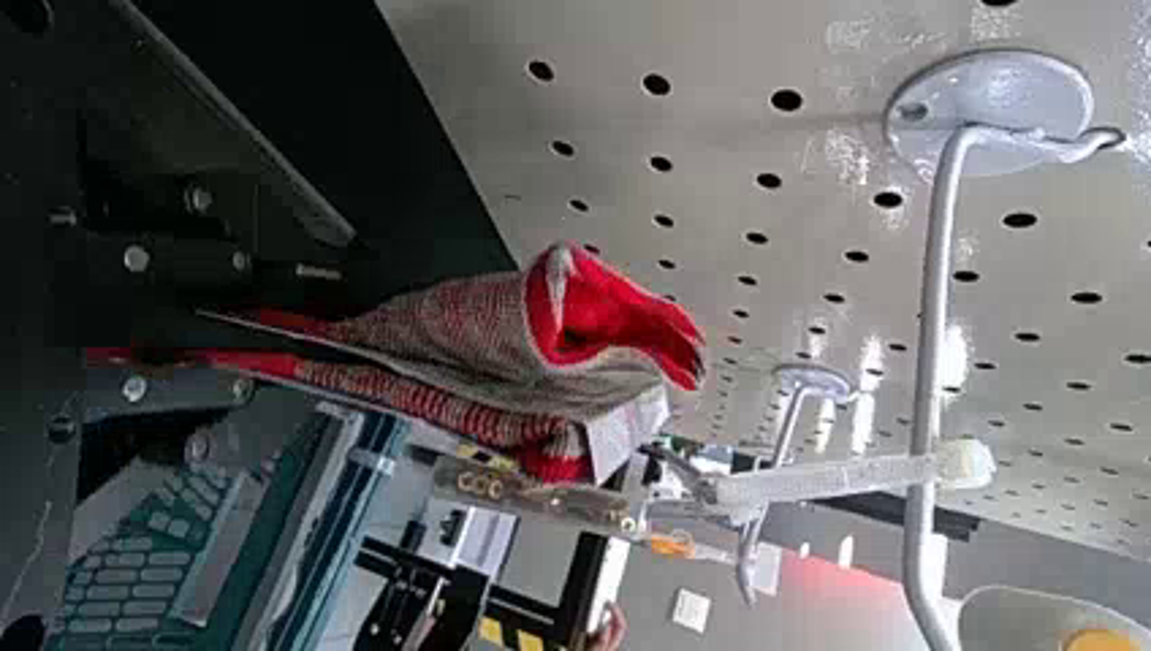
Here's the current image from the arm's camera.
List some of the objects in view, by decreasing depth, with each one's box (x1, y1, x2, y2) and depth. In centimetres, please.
white perforated metal panel: [380, 0, 1151, 559], 15.4 cm
white metal hook: [904, 125, 1124, 651], 10.6 cm

